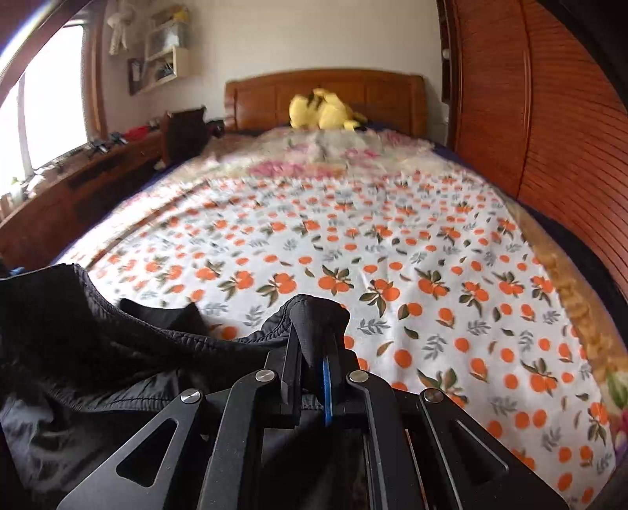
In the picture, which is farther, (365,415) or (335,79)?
(335,79)

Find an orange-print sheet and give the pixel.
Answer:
[353,251]

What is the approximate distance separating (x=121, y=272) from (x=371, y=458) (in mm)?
502

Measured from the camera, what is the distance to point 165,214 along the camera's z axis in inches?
20.95

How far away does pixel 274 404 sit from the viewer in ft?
0.22

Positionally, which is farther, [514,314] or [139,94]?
[139,94]

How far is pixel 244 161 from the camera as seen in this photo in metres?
0.86

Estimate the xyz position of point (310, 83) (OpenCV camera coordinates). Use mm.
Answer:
(-11, -1198, 1233)

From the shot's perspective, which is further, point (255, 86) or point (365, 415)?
point (255, 86)

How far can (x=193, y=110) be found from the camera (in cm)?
103.9

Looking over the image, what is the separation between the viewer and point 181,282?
0.34 m

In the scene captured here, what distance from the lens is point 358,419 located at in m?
0.06

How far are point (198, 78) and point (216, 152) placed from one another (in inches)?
35.70

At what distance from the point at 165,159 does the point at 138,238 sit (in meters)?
0.90

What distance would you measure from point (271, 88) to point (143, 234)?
4.528 ft

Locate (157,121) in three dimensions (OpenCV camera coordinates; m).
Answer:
(-1.281, -1.210, 1.410)

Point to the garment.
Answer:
(98, 353)

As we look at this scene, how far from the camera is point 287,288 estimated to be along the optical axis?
1.082 feet

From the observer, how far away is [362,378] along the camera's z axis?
0.240 ft
